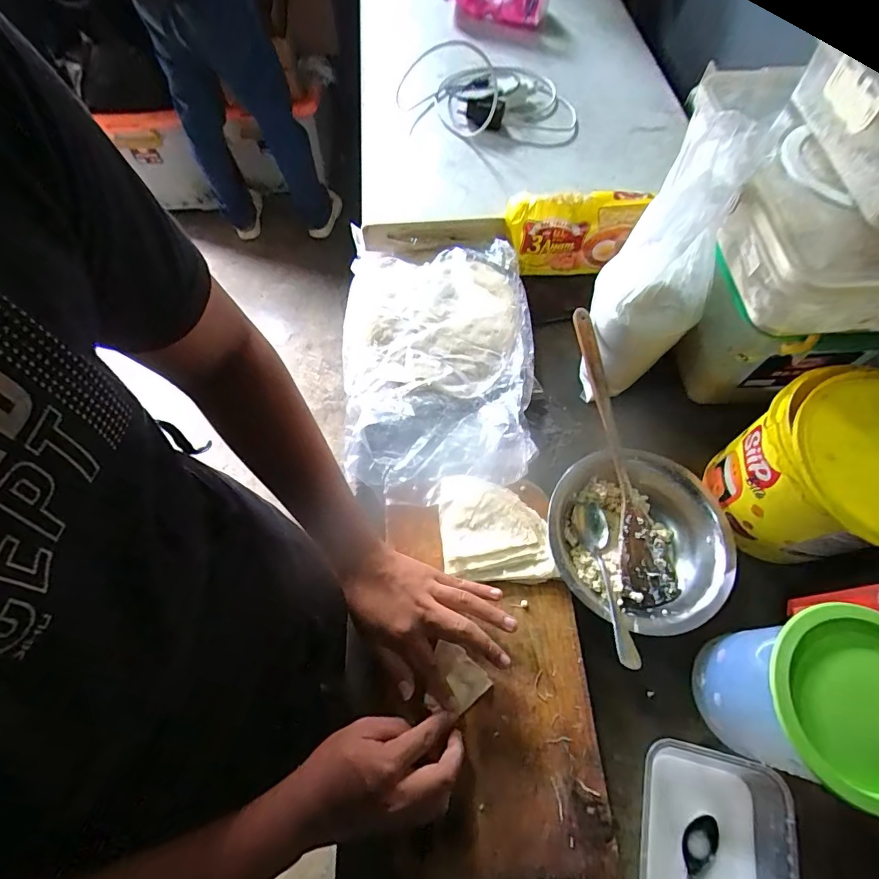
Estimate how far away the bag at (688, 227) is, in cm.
47.5
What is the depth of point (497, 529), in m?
0.48
